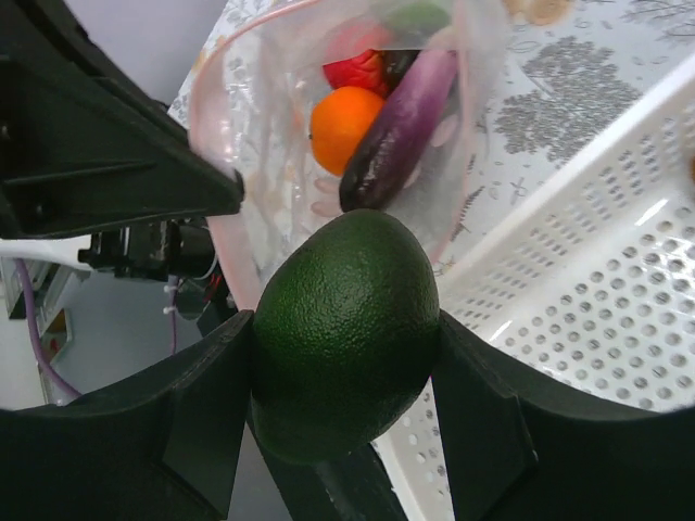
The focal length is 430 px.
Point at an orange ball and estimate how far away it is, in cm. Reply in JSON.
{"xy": [343, 116], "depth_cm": 33.0}
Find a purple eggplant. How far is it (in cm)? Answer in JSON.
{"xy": [384, 160], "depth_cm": 29.9}
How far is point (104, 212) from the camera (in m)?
0.168
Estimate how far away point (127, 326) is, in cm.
64.5
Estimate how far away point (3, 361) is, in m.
0.850
